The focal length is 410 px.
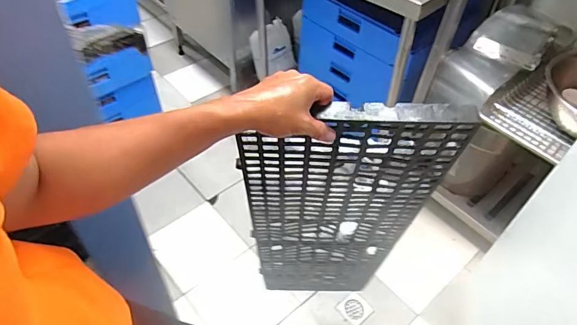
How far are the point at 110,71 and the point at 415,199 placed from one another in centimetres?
131.1

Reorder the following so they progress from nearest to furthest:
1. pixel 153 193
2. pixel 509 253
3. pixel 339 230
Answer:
pixel 339 230 < pixel 509 253 < pixel 153 193

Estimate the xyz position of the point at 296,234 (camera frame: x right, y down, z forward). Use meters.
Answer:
(0.017, 0.150, 0.847)

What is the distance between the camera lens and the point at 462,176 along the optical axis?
1.575 meters

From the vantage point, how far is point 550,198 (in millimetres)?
945

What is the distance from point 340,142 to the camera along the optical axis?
54.2 centimetres

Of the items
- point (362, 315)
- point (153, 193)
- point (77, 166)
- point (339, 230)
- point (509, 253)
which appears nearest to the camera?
point (77, 166)

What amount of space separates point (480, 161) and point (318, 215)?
993mm

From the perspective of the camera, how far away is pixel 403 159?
57.6 cm

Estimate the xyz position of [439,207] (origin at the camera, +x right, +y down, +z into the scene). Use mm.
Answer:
(619, 185, 1680)

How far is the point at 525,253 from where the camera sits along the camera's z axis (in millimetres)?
1029

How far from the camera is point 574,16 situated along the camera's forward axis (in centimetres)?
145.3

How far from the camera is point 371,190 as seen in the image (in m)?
0.661

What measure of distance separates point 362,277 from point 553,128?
0.763 metres

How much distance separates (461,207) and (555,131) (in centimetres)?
49.5

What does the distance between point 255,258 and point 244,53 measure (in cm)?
94.9

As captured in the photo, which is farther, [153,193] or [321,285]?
[153,193]

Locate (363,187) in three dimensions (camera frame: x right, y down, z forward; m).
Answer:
(0.120, 0.040, 0.652)

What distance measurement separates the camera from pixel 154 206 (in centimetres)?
160.6

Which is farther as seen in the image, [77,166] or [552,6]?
[552,6]

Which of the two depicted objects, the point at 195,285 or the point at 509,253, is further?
the point at 195,285

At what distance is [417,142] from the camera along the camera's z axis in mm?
535

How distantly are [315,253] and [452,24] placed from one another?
857 millimetres
